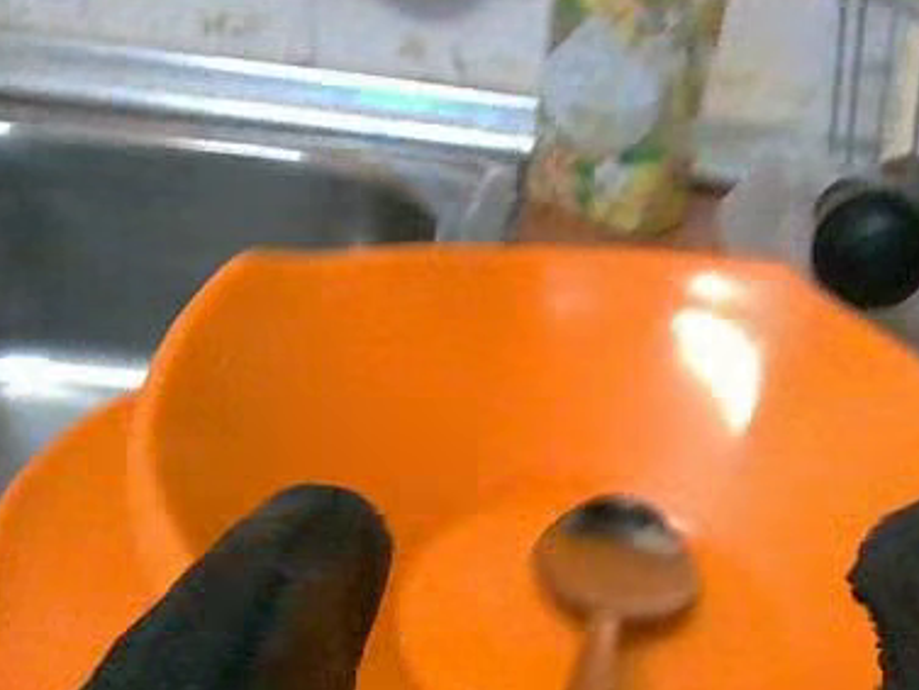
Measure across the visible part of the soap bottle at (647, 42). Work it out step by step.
Real span ≈ 7.6 cm
Edge pixels: (553, 25), (711, 54)
Apparent span = √((711 - 553)² + (54 - 25)²) = 161 px
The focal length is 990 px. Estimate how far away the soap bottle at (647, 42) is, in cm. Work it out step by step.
Distance = focal length × real span / apparent span = 990 × 7.6 / 161 = 46.7 cm
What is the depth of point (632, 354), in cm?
27.5
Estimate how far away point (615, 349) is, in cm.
27.5
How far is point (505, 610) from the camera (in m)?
0.231
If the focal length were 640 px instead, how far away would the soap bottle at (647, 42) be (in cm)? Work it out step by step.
Distance = focal length × real span / apparent span = 640 × 7.6 / 161 = 30.2 cm
